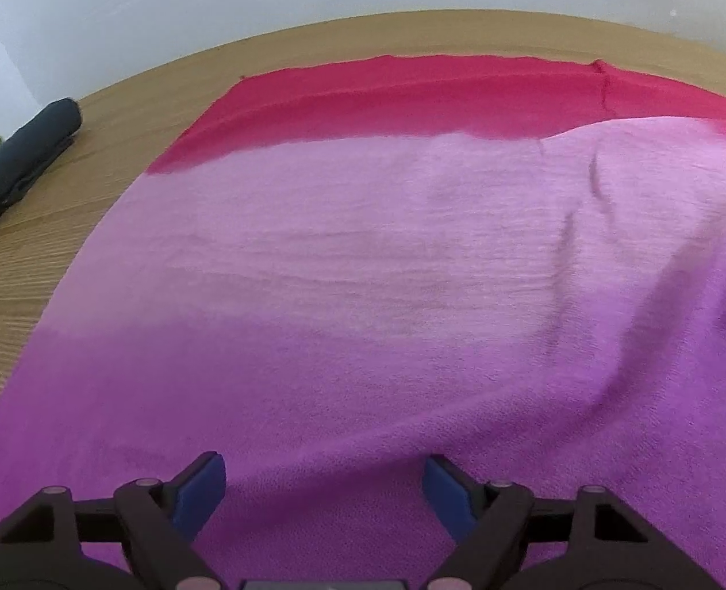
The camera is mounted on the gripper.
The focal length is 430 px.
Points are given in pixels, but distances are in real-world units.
> How much distance lies between the point at 341,567 and the point at 281,47, point to point?
~24.9in
> how far the point at 490,413 from the point at 484,281
Looks like 3.1in.
> Estimate depth: the large cloth at 355,297.
It's 8.6in away.
> In the actual world, the wooden table at 10,274 is how far from the point at 338,257?
Best guess: 15.3in.
